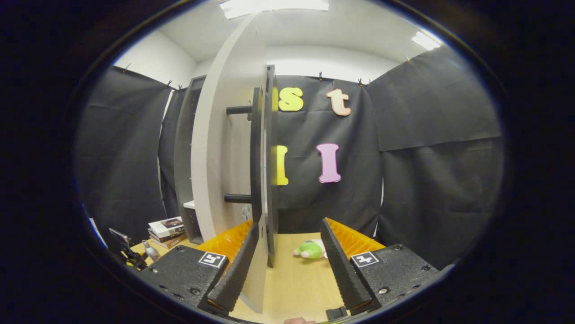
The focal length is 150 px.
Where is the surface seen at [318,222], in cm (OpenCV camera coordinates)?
(21.8, 46.2, 95.2)

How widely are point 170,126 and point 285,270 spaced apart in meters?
1.329

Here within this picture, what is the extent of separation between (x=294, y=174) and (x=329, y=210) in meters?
0.379

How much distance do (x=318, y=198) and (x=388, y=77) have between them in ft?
3.743

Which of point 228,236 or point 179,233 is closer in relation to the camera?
point 228,236

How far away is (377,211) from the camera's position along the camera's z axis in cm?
91.9

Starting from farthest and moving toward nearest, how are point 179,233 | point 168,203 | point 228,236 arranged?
point 168,203
point 179,233
point 228,236

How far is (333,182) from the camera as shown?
0.950 metres

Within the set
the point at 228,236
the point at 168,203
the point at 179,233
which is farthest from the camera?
the point at 168,203

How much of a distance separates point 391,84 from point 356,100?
346 millimetres

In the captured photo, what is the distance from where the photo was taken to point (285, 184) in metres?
0.965

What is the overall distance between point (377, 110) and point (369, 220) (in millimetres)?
966

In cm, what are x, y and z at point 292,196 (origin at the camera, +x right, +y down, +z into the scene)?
(2.5, 24.3, 96.2)

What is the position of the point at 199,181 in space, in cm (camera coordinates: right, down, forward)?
(-7.7, 1.6, 10.8)

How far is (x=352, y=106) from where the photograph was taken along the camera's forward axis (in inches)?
36.99

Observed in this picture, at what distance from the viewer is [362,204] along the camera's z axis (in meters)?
0.931

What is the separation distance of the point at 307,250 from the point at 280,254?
182mm

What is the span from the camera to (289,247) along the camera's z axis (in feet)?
2.339

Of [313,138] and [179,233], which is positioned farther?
[313,138]

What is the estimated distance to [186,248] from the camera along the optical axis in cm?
6.4

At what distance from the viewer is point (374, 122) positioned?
918 millimetres

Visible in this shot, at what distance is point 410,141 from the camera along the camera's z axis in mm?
634

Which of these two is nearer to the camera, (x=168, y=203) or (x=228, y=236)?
(x=228, y=236)
